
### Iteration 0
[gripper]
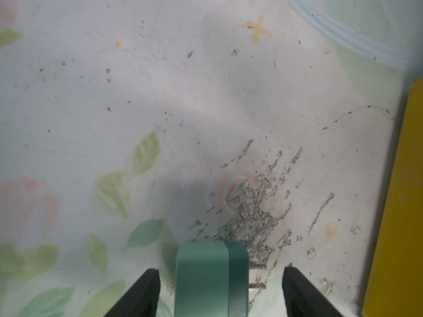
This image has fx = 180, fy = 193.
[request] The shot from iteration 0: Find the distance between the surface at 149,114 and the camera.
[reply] 0.13 m.

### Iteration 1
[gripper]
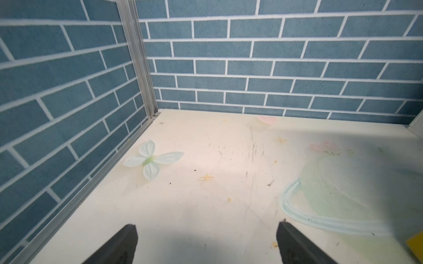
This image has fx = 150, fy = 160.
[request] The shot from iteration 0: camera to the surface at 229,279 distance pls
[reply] 0.10 m.
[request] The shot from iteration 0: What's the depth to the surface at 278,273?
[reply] 0.13 m.
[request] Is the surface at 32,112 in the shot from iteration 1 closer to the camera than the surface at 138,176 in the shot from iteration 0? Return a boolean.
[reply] False
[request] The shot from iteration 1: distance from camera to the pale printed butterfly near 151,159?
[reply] 0.30 m.
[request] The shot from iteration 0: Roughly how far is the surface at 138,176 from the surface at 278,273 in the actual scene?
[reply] 0.13 m.
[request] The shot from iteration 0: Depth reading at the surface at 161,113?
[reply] 0.14 m.
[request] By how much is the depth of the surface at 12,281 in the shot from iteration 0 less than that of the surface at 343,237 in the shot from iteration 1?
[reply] 0.07 m.
